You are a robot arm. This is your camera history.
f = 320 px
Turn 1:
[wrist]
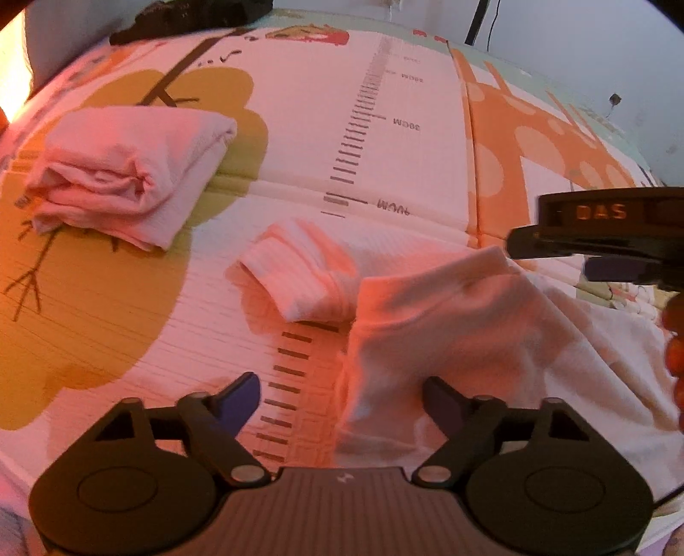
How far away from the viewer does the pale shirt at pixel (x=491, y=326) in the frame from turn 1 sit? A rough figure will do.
About 0.15 meters.
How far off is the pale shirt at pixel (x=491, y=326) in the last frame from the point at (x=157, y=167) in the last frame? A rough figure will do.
About 0.22 meters.
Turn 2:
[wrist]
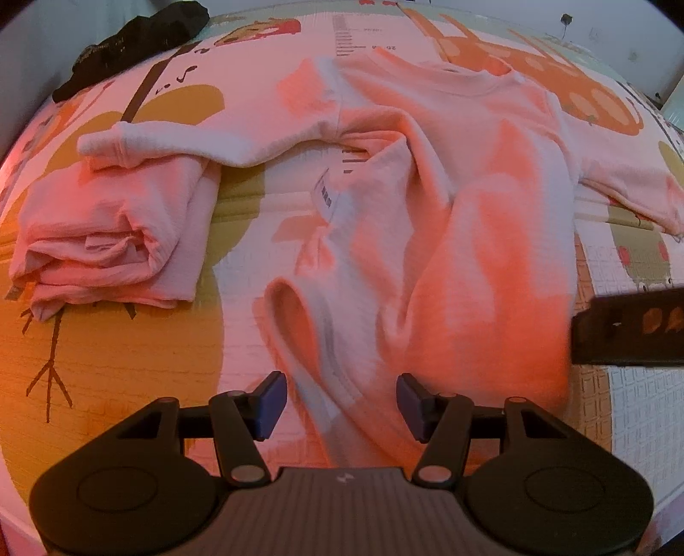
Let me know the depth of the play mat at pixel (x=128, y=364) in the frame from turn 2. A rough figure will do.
About 0.16 meters.
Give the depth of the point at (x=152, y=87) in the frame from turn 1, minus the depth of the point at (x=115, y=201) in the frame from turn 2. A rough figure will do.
0.13 meters.
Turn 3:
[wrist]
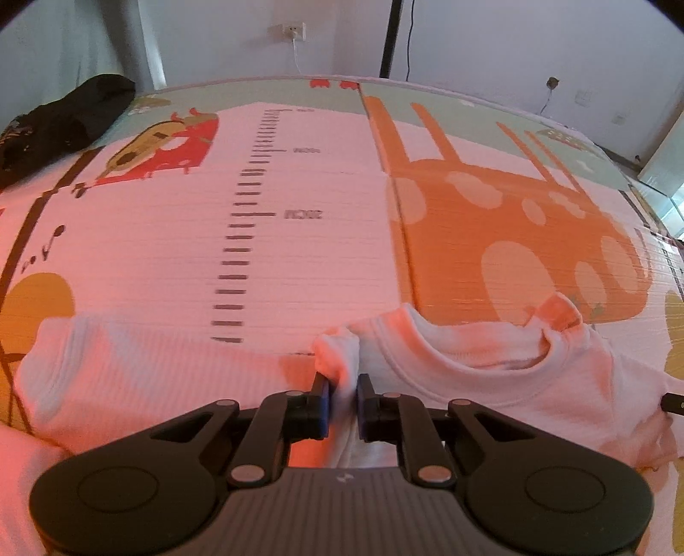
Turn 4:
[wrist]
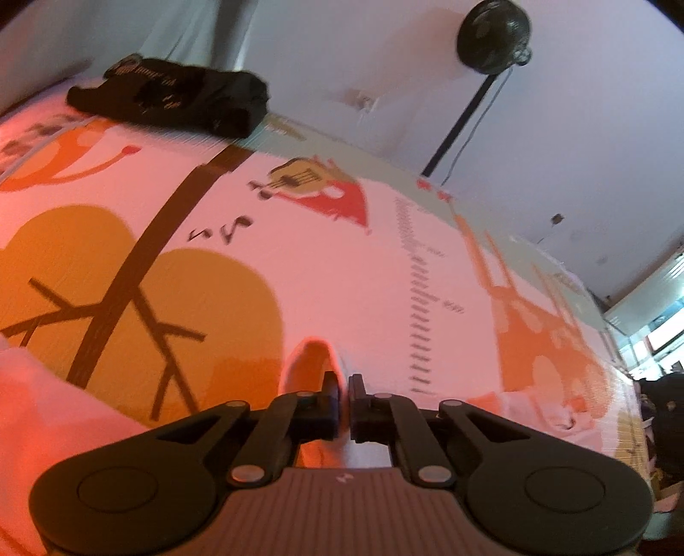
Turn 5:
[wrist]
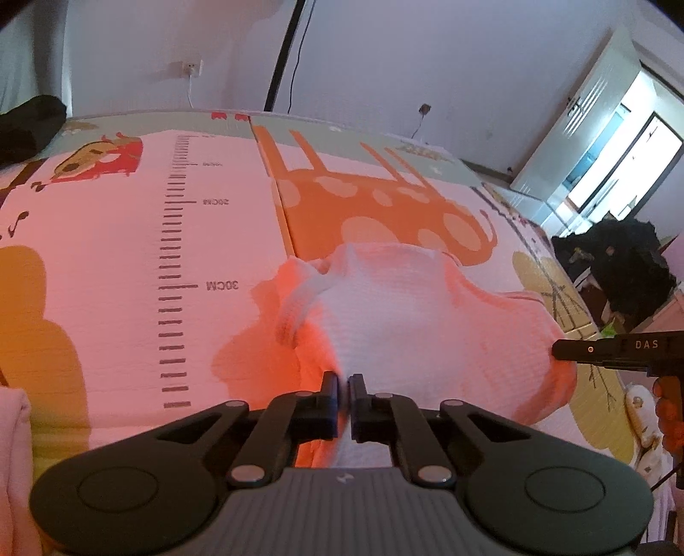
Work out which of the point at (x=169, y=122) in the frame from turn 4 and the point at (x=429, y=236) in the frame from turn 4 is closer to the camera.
The point at (x=169, y=122) in the frame from turn 4.
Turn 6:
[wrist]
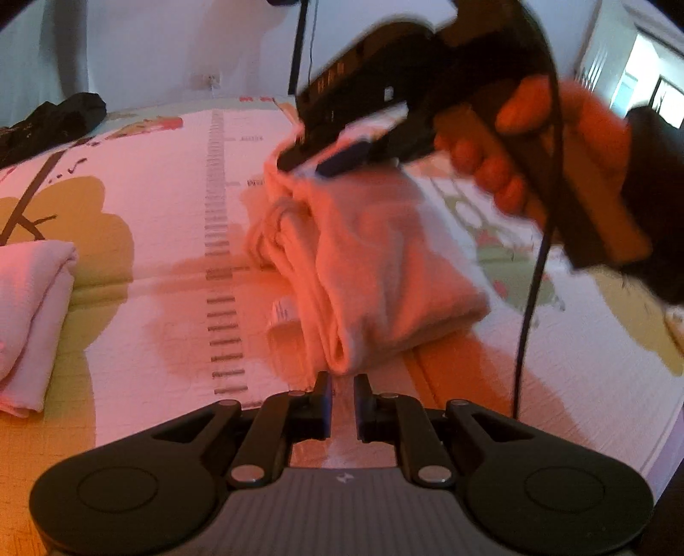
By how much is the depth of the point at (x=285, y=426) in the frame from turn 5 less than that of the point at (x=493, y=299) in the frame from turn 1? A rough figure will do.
0.07 meters.
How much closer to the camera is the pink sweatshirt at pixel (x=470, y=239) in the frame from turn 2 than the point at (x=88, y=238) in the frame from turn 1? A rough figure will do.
0.04 meters.
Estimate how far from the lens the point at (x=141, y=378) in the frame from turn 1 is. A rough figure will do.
About 0.17 meters.
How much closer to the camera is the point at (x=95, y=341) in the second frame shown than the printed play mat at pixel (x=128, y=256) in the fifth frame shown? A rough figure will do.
0.07 meters.
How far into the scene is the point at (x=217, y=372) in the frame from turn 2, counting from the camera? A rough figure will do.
About 0.16 meters.
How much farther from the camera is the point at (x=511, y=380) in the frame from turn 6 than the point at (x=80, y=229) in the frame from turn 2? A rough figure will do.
0.07 meters.
